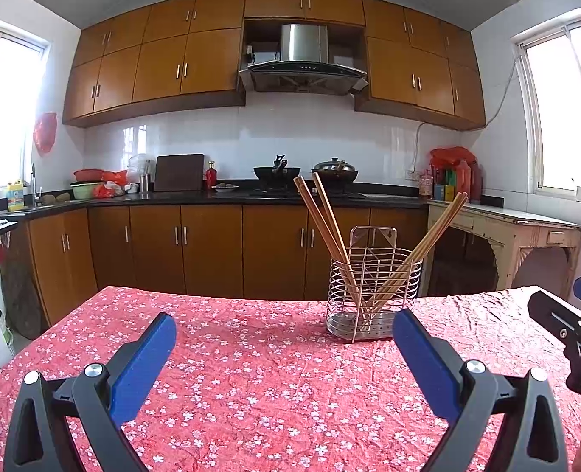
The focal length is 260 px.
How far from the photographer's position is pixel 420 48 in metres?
1.457

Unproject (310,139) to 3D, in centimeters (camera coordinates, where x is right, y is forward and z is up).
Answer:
(16.0, 193.6, 74.9)

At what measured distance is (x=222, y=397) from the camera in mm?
248

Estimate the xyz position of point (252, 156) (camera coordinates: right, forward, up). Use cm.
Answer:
(-28.9, 194.5, 61.1)

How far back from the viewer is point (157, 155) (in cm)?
190.2

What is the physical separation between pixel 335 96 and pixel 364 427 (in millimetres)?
2142

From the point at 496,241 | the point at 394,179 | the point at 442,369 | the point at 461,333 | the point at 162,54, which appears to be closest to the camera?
the point at 442,369

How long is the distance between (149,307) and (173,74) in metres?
1.705

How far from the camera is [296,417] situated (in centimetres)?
22.8

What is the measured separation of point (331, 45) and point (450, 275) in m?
1.975

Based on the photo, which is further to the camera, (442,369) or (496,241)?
(496,241)

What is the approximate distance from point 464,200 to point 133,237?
169.4 cm

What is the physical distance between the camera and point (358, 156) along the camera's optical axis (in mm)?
1976

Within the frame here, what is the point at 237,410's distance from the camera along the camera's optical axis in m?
0.232

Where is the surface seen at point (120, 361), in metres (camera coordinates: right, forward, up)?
(-0.060, 0.071, -0.044)

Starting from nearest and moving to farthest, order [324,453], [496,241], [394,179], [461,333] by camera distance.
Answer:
[324,453]
[461,333]
[496,241]
[394,179]

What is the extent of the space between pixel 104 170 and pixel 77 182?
0.330 meters

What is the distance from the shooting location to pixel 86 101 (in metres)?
1.414

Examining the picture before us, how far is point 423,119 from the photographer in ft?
6.077

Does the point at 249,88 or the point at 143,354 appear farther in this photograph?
the point at 249,88

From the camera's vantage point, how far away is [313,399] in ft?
0.838

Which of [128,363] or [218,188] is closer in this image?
[128,363]

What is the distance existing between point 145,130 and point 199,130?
51.0 centimetres
